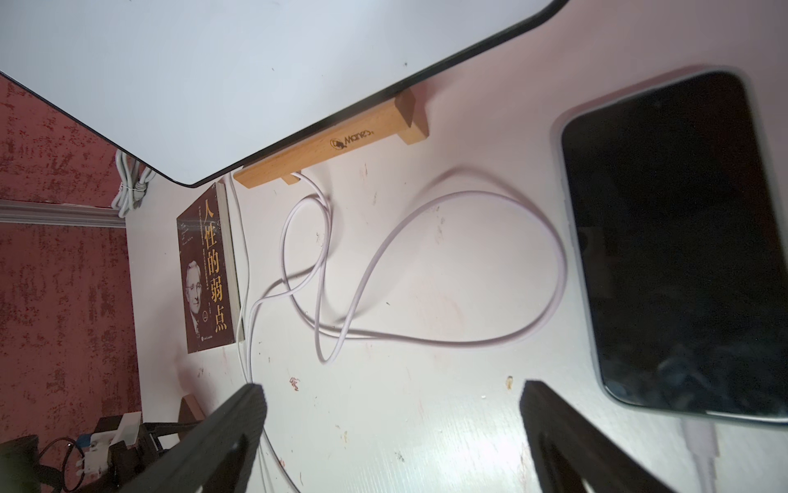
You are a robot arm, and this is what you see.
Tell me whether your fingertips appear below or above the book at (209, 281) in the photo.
Below
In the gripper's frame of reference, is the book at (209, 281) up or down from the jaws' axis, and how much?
13 centimetres down
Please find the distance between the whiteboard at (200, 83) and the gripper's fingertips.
24 centimetres
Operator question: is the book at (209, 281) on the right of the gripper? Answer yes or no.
No
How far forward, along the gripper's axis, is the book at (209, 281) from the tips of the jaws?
26 centimetres
